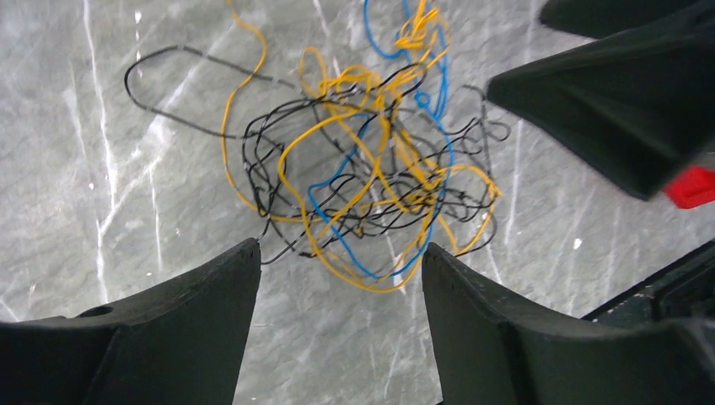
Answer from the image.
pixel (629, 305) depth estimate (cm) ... 35.8
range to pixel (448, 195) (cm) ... 27.4
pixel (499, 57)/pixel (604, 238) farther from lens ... pixel (604, 238)
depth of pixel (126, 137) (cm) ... 20.0
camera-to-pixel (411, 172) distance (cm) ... 26.0
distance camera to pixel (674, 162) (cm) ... 12.5
